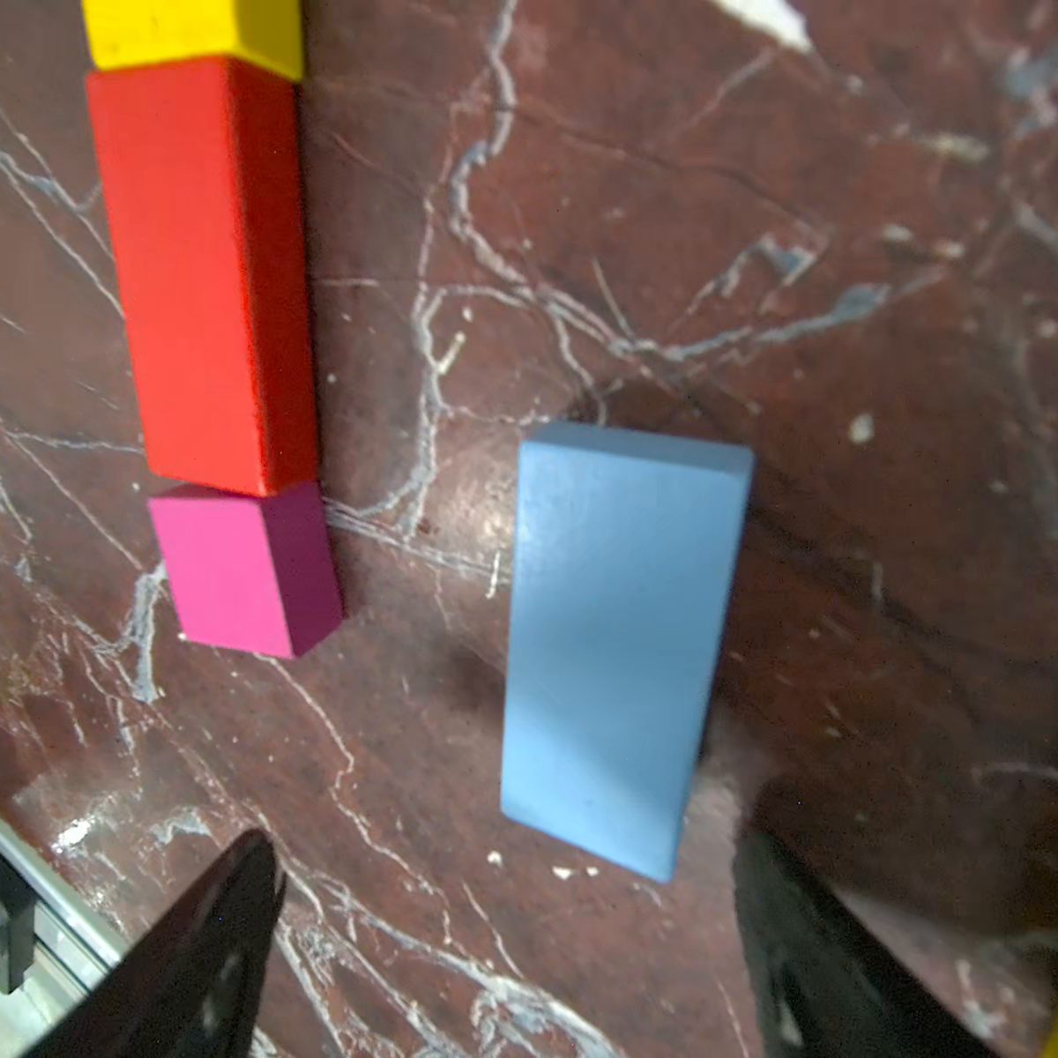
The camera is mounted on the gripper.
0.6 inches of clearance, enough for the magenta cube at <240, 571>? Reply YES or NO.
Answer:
NO
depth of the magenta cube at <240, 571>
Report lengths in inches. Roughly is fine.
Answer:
~4 inches
